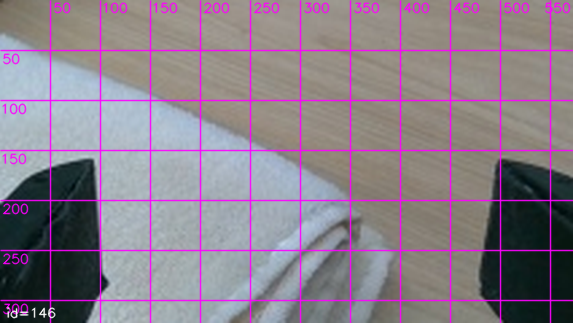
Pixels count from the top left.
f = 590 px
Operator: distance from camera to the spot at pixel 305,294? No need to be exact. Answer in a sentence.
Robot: The distance from the camera to the spot at pixel 305,294 is 15 cm.
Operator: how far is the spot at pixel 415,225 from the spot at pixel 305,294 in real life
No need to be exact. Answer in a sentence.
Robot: The spot at pixel 415,225 lies at a distance from the spot at pixel 305,294 of about 7 cm.
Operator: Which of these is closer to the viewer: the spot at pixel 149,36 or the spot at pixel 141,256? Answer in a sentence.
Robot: Depth-wise, of the spot at pixel 149,36 and the spot at pixel 141,256, the nearer is the spot at pixel 141,256.
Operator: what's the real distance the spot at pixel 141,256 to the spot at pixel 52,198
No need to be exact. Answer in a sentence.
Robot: A string stretched from the spot at pixel 141,256 to the spot at pixel 52,198 would measure 8 cm.
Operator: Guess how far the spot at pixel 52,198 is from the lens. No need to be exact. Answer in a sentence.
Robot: The z-distance from the camera to the spot at pixel 52,198 is 8 cm.
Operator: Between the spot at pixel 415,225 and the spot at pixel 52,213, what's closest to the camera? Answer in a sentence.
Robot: Of the spot at pixel 415,225 and the spot at pixel 52,213, the shallower in depth is the spot at pixel 52,213.
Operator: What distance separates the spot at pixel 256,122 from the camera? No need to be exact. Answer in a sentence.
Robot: The spot at pixel 256,122 lies at roughly 24 cm from the camera.
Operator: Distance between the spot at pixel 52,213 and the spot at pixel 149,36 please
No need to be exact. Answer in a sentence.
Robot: From the spot at pixel 52,213 to the spot at pixel 149,36 it is 21 cm.
